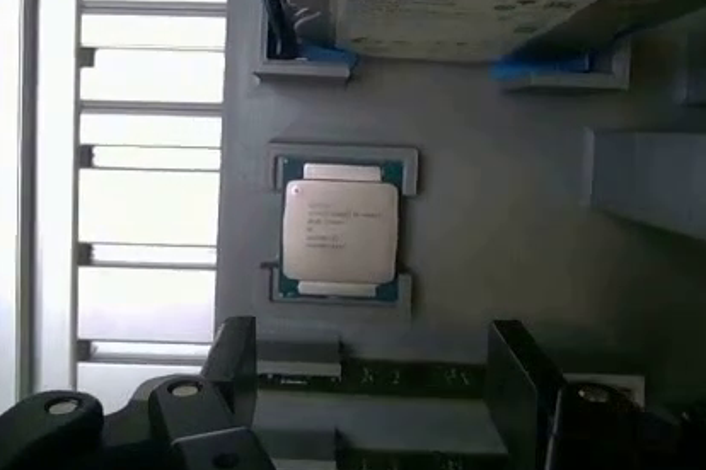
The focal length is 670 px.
The estimated width of the small square silvery-grey cpu is 4.2 centimetres.
The small square silvery-grey cpu has a depth from the camera of 24.8 centimetres.
